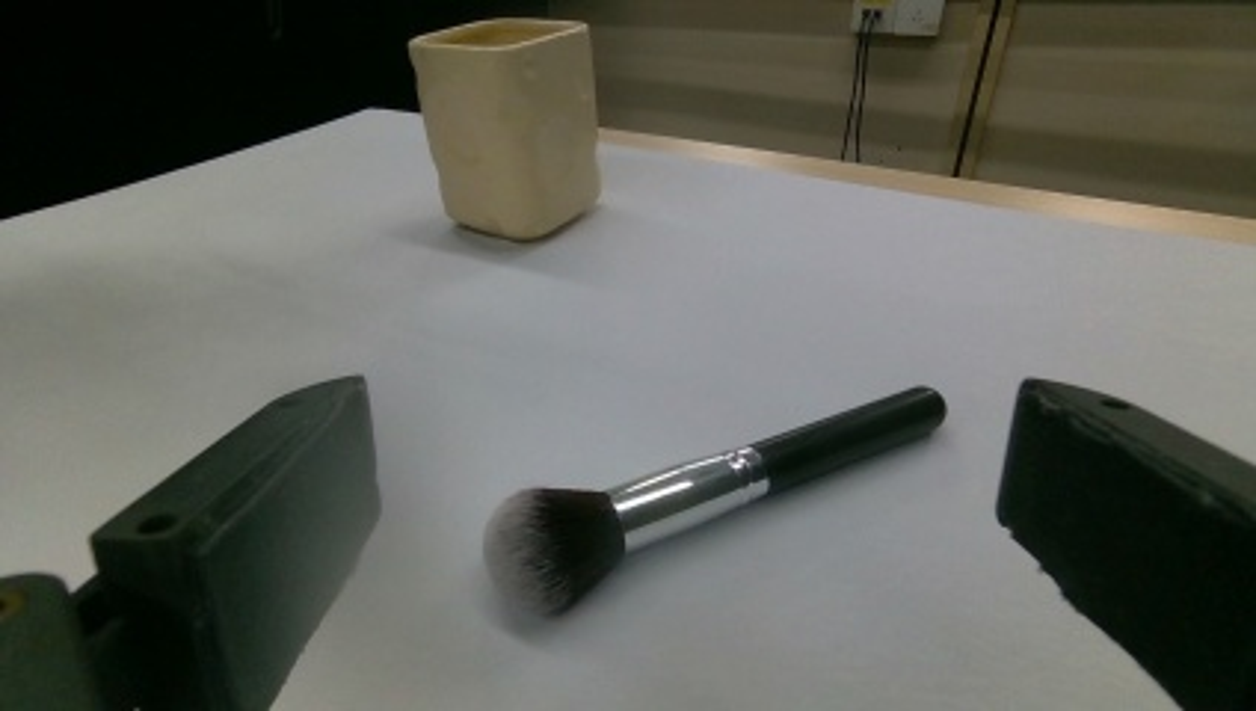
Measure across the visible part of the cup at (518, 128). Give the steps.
Real size ≈ 9.4 cm
Opposite edges: (428, 141), (592, 118)
Size in the image = √((592 − 428)² + (141 − 118)²) = 166 px
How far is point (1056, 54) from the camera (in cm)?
121.2
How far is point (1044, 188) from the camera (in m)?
1.334
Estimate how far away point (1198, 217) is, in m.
0.408
